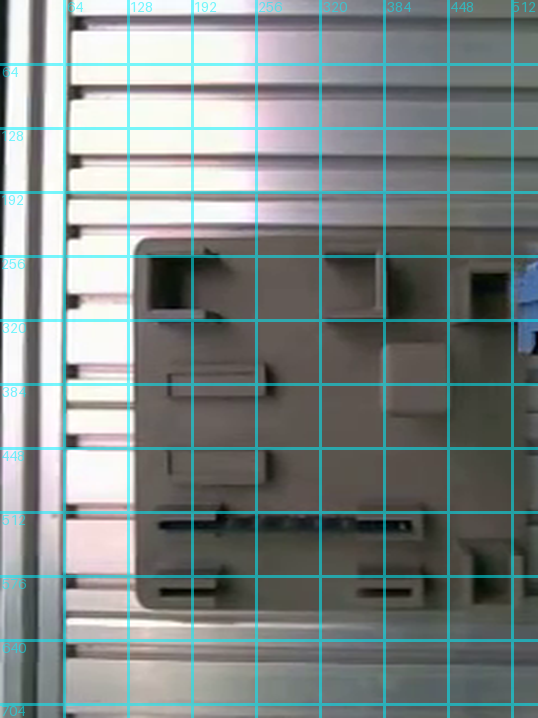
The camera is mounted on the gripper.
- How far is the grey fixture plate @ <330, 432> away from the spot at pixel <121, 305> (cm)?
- roughly 13.8 cm
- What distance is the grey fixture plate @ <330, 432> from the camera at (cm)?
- roughly 48.2 cm
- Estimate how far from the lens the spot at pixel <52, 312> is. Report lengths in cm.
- roughly 50.8 cm
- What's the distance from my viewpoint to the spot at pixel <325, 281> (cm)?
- roughly 48.1 cm
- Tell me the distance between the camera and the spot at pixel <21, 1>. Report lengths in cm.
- roughly 50.8 cm
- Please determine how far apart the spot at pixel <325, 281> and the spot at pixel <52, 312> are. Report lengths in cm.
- roughly 15.6 cm
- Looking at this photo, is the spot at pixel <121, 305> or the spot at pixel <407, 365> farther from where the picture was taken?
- the spot at pixel <121, 305>
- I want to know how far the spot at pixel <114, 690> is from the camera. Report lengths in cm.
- roughly 50.6 cm
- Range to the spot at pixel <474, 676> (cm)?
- roughly 48.5 cm
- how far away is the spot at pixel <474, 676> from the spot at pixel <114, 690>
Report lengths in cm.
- roughly 20.2 cm
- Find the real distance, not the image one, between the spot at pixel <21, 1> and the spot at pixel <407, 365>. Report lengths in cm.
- roughly 32.7 cm
